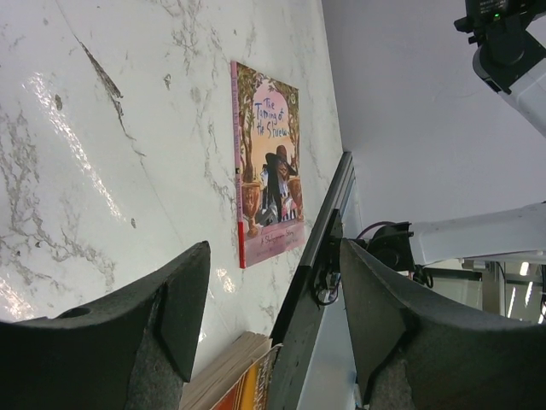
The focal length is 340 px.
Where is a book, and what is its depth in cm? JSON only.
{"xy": [266, 108], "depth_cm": 36.0}
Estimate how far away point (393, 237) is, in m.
0.525
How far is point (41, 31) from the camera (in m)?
0.157
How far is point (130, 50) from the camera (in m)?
0.204
